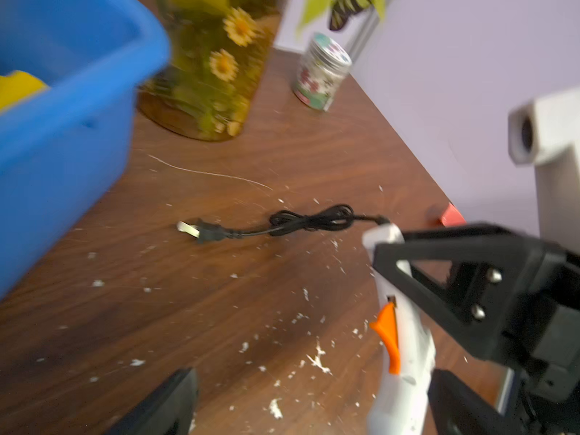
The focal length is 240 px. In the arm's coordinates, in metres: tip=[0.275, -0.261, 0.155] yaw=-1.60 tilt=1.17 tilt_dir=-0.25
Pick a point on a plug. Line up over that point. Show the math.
Plug: at (203, 231)
Going straight down, the gripper lands at: (228, 402)
Gap right in the image ≈ -0.053 m
Gap up in the image ≈ 0.130 m
Image right, in the arm's axes = (cos(yaw), sin(yaw)) = (cos(-1.60), sin(-1.60)) = (-0.029, -1.000)
Image up, in the arm's axes = (-sin(yaw), cos(yaw)) = (1.000, -0.029)
Move = gap right × image right + gap up × image up = -0.053 × (-0.029, -1.000) + 0.130 × (1.000, -0.029) = (0.132, 0.049) m
Target = tip + move = (0.275, -0.261) + (0.132, 0.049) = (0.407, -0.212) m
Distance to move = √(0.132² + 0.049²) = 0.141 m
Lined up already (within 0.02 m)? 0.141 ≥ 0.02, so no
